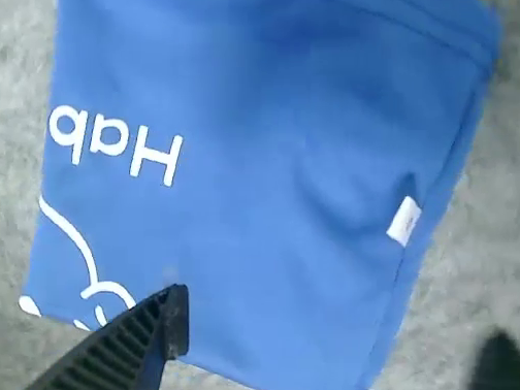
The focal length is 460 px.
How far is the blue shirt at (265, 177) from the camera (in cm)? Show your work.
Real span ≈ 16.6 cm
Edges: (45, 151), (448, 200)
Span in pixels = √((448 - 45)² + (200 - 151)²) = 406 px
Distance = focal length × real span / span in pixels = 460 × 16.6 / 406 = 18.8 cm
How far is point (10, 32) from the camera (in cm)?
18.7
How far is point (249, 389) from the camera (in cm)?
22.0
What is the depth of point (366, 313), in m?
0.201
